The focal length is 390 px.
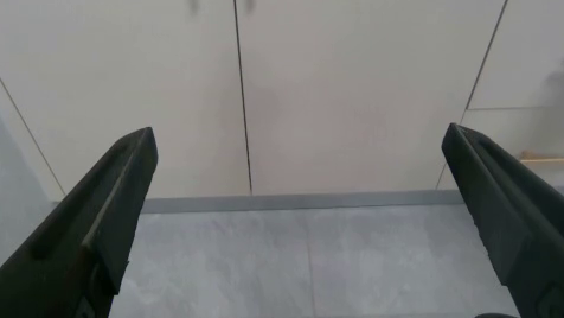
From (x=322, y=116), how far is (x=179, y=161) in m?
0.30

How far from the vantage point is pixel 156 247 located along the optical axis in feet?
2.95

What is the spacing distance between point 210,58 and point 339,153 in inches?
12.67

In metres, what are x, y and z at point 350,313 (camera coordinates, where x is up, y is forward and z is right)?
(-0.313, 0.779, 0.138)

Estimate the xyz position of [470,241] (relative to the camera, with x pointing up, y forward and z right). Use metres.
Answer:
(-0.192, 0.900, 0.441)

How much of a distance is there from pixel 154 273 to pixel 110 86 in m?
0.44

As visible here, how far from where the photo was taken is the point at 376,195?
946 mm

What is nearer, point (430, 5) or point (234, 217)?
point (430, 5)

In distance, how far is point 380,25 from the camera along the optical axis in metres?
0.58

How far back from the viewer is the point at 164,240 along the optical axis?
0.91m

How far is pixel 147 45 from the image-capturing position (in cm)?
57.9

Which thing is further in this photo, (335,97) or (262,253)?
(262,253)

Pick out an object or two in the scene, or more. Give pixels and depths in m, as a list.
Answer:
- cabinet doors (239, 69): 0.622 m

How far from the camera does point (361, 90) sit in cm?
66.4

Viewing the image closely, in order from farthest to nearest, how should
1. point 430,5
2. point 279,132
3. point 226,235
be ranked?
point 226,235 → point 279,132 → point 430,5

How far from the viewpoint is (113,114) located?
2.188 ft

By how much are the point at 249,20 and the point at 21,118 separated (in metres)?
0.44

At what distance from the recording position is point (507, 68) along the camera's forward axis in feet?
2.14
